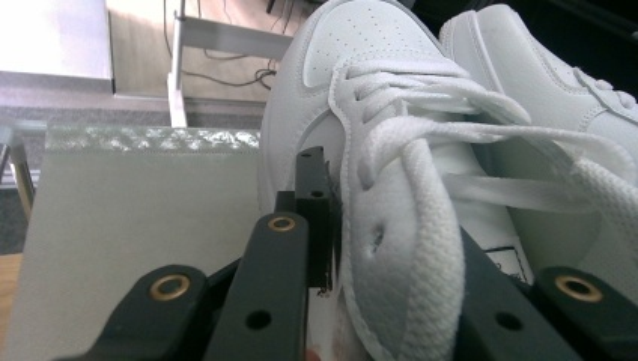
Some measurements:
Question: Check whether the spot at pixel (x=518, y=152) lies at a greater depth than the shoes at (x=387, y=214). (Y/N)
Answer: Y

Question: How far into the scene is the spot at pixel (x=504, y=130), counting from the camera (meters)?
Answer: It's about 0.095 meters away.

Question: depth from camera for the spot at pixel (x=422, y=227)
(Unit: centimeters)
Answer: About 6.3 centimeters.

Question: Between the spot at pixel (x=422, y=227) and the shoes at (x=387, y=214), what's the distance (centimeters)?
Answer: That's roughly 0.9 centimeters.

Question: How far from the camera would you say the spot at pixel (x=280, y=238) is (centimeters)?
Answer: It's roughly 7.1 centimeters from the lens.

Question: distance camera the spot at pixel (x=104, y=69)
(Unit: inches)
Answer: 56.2 inches or so.

